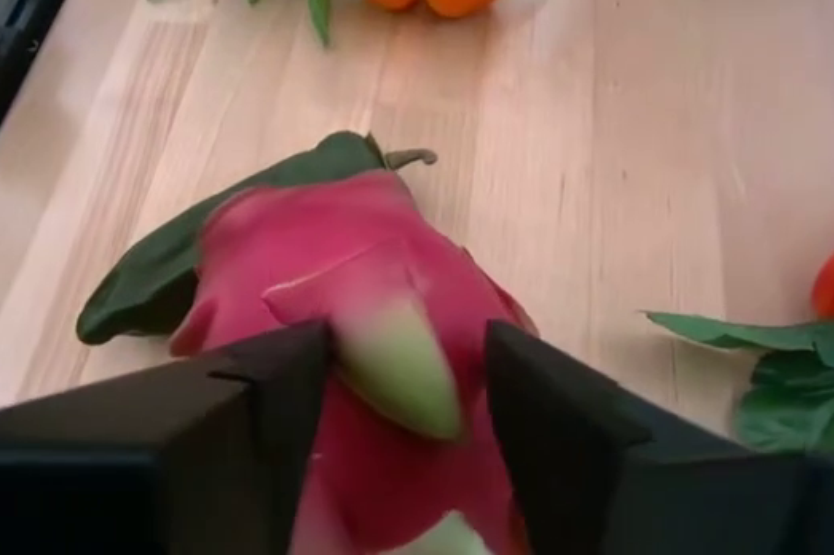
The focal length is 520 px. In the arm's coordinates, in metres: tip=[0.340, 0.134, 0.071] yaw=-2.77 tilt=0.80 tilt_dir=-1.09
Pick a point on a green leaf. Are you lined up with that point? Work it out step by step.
Green leaf: at (798, 404)
Where the gripper would land if it went straight down: (396, 358)
Gap right in the picture ≈ 0.130 m
Gap up in the picture ≈ 0.002 m
Picture right, in the arm's axes = (cos(yaw), sin(yaw)) = (cos(-2.77), sin(-2.77)) = (-0.932, -0.363)
Picture up, in the arm's axes = (-sin(yaw), cos(yaw)) = (0.363, -0.932)
Move = gap right × picture right + gap up × picture up = 0.130 × (-0.932, -0.363) + 0.002 × (0.363, -0.932) = (-0.120, -0.049) m
Goal = tip + move = (0.340, 0.134) + (-0.120, -0.049) = (0.220, 0.085) m
Length of the move = √((-0.120)² + (-0.049)²) = 0.130 m
Lined up (within 0.02 m)? 0.130 ≥ 0.02, so no
